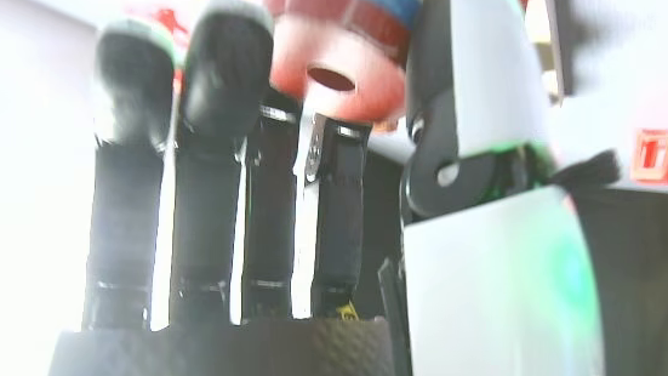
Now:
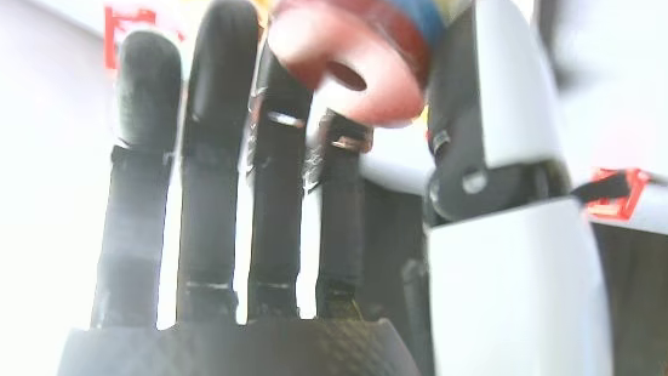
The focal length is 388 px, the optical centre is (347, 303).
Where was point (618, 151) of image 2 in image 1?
[663, 109]
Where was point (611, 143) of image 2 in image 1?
[654, 101]
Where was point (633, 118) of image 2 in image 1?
out of view
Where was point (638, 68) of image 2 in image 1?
out of view
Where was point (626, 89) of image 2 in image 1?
out of view
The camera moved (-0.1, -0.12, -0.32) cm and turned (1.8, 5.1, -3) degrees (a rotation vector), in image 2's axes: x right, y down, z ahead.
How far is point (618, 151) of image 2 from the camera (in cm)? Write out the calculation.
In image 1: (663, 109)
Lens distortion: too large to triangulate
Estimated depth ≈ 27.0 cm
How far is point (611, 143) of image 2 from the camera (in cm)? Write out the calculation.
In image 1: (654, 101)
Lens distortion: too large to triangulate
Estimated depth ≈ 26.2 cm
